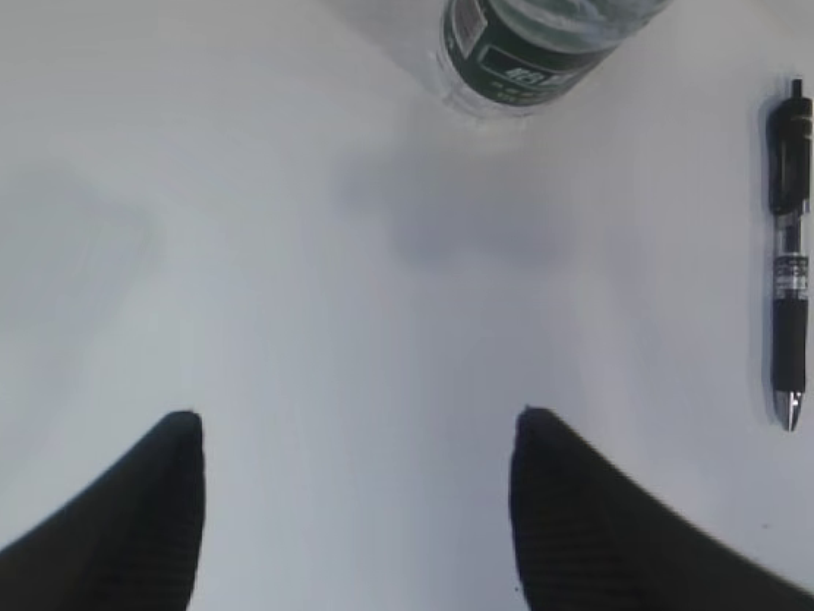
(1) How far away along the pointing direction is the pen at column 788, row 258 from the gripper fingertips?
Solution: Around 6.8 in forward.
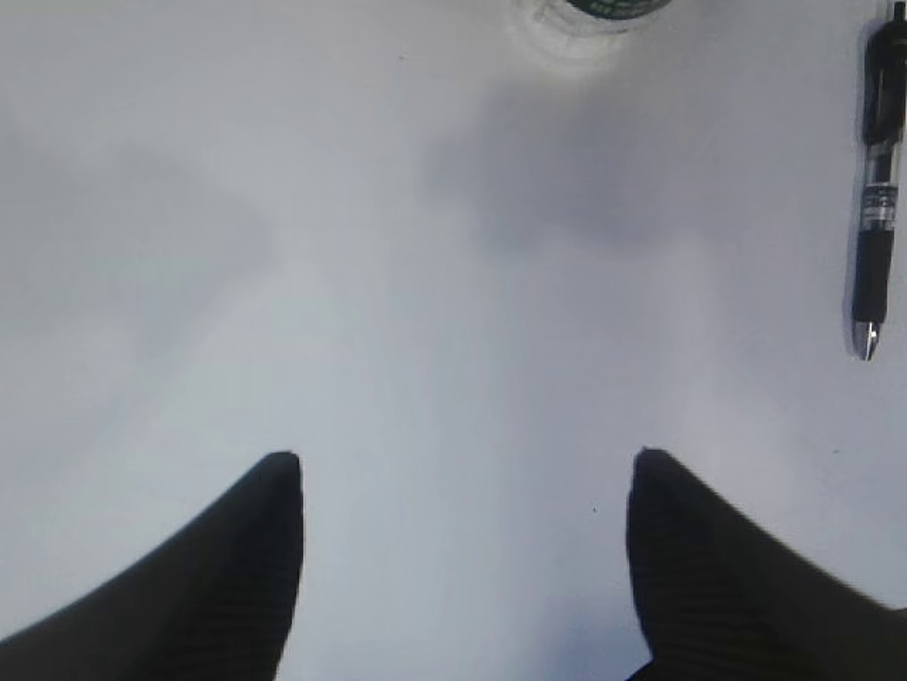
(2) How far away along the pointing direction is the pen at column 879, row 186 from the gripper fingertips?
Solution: Around 7.5 in forward.
